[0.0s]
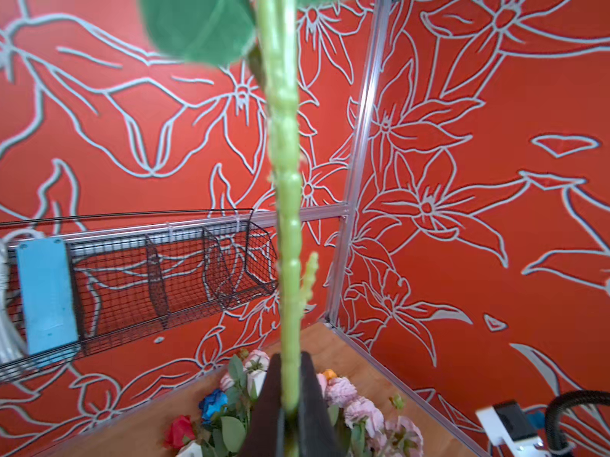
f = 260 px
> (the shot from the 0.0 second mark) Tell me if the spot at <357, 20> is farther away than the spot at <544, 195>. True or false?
True.
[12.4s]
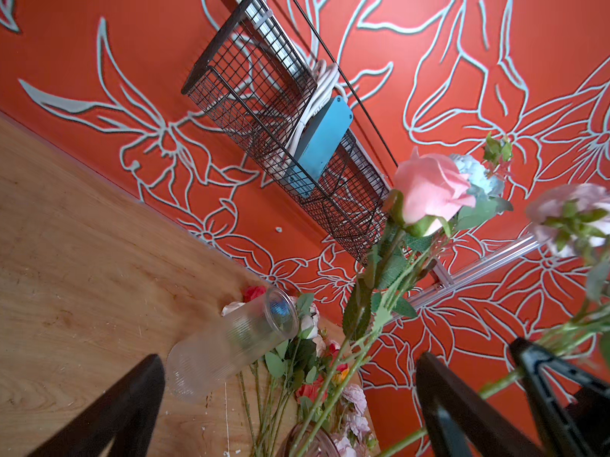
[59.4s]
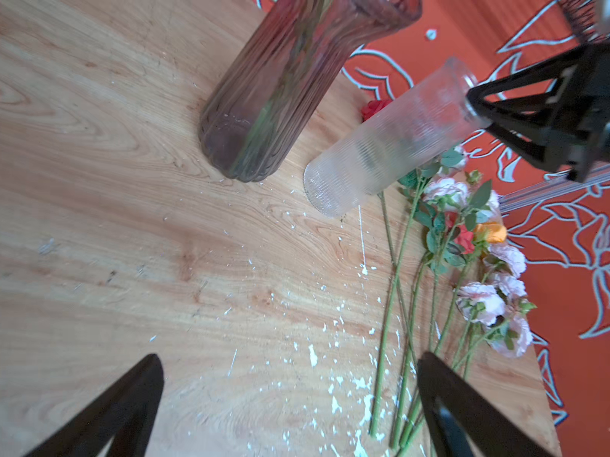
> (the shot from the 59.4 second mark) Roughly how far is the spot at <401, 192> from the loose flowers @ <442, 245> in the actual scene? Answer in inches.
Approximately 4.5 in.
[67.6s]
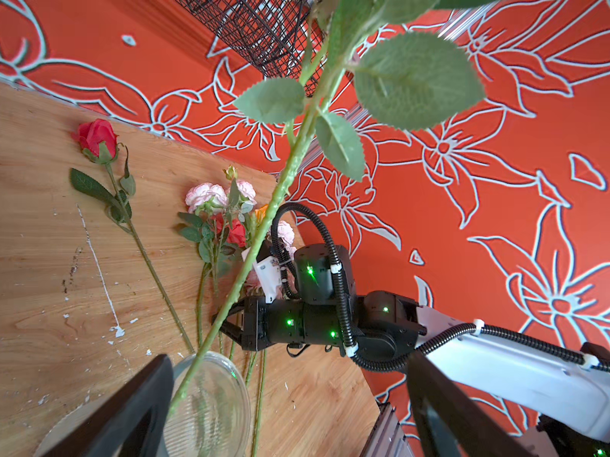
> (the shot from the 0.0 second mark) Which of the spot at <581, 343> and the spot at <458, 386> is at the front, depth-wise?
The spot at <581, 343>.
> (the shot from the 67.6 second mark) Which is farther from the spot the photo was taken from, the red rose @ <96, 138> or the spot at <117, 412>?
The red rose @ <96, 138>.
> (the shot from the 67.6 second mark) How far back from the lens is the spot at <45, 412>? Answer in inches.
Approximately 9.1 in.
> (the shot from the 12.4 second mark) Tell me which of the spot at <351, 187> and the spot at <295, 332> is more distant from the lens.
The spot at <351, 187>.
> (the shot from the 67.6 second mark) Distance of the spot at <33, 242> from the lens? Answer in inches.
Approximately 11.0 in.
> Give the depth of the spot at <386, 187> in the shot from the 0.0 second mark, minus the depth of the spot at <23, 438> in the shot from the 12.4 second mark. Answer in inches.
20.9 in.
